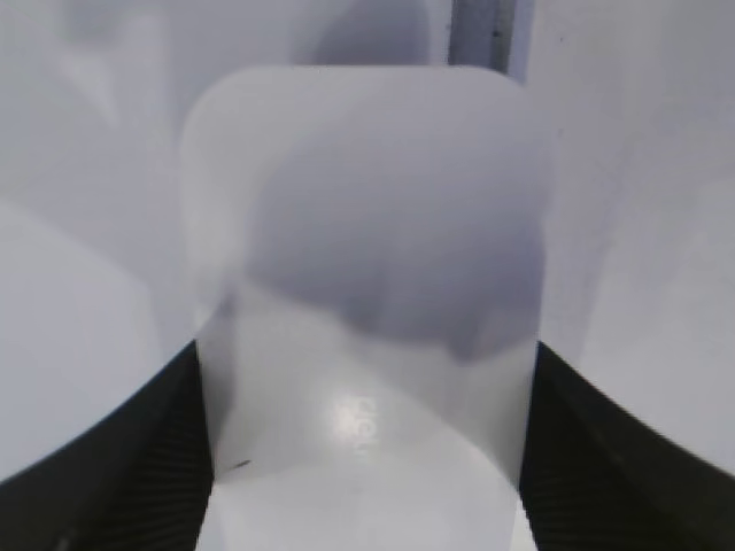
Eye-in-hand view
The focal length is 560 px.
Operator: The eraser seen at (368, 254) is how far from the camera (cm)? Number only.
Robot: 9.7
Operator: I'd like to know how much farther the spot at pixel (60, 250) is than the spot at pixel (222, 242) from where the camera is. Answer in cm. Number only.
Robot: 3.9
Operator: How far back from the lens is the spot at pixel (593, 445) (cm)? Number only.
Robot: 7.9
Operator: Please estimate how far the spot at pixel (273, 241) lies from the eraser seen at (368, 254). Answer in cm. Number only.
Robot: 1.6
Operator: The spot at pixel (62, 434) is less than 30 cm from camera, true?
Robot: Yes.
